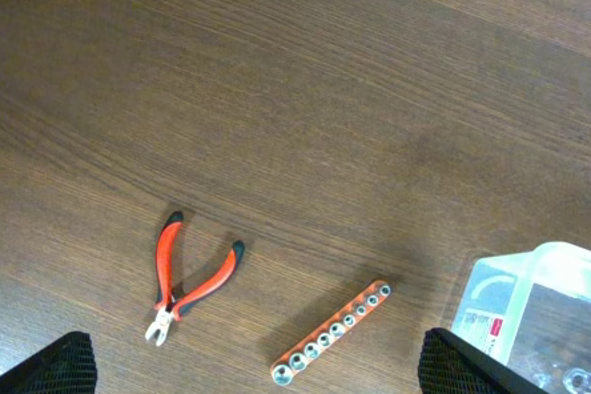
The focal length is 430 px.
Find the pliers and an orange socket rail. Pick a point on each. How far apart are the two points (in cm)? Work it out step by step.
Pliers: at (172, 310), depth ≈ 35.8 cm
Orange socket rail: at (334, 328), depth ≈ 36.3 cm
Offset in the image plane ≈ 13.6 cm
Depth offset = 36.3 - 35.8 = 0.5 cm
Straight-line distance = √(offset in the image plane² + depth offset²) = √(13.6² + 0.5²) = 13.6 cm
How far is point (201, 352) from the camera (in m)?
0.362
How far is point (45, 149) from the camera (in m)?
0.384
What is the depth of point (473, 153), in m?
0.389
